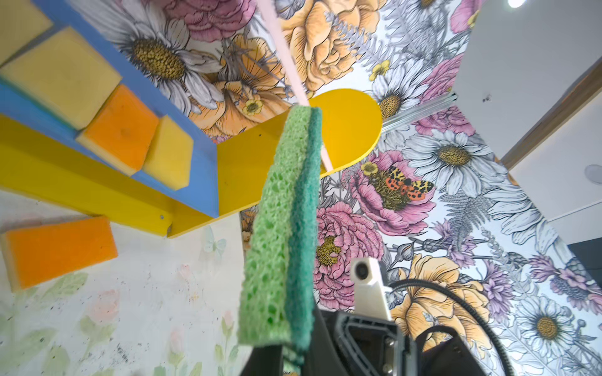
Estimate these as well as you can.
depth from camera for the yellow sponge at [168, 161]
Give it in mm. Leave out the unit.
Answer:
340
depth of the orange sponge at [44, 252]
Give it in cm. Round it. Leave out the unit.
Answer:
28
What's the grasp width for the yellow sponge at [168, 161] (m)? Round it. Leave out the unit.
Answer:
0.07
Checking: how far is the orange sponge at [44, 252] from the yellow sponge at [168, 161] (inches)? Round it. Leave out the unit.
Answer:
7
